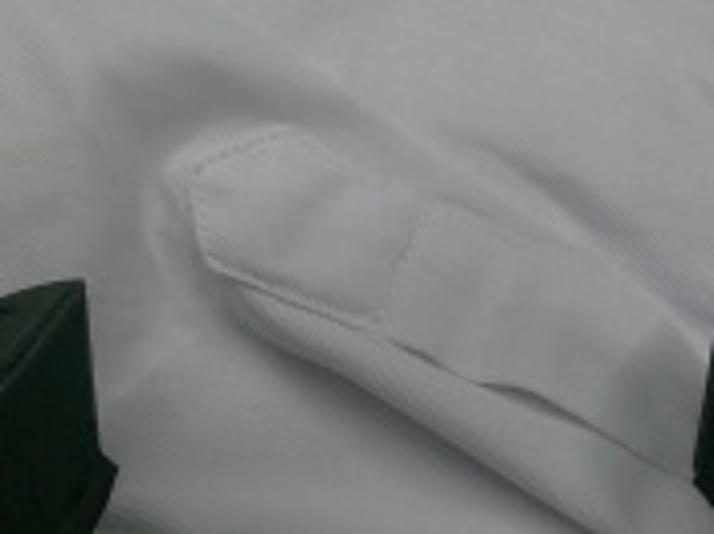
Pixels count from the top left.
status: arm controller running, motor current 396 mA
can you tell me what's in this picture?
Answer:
it's a close-up of pale whitish-grey fabric with a stitched, pointed placket running across it, and dark gripper fingers at the left and right edges.
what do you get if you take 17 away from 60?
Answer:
43
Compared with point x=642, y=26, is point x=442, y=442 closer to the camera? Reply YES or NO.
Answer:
YES
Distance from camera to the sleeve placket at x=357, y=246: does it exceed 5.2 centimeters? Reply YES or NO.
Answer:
YES
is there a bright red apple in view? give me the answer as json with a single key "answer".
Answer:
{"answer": "no"}
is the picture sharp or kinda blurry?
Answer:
a bit blurry
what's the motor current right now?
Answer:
the motor current is 396 mA.
